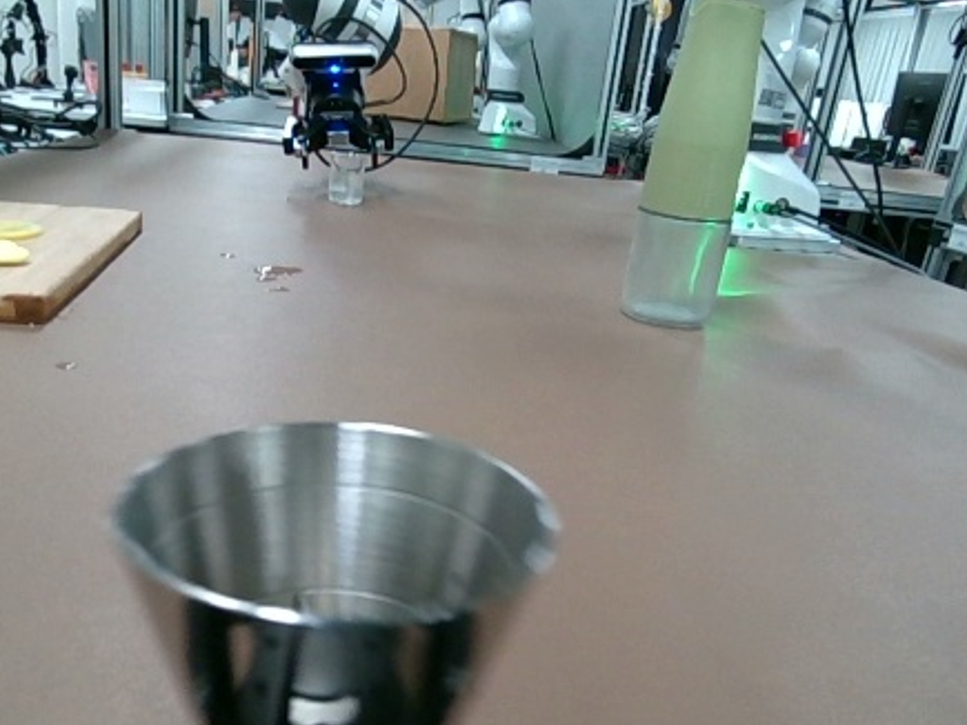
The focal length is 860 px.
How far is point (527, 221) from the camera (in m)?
1.133
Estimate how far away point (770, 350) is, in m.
0.633
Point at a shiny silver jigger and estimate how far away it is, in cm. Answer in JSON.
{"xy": [327, 568], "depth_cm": 11.0}
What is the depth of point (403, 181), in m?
1.407
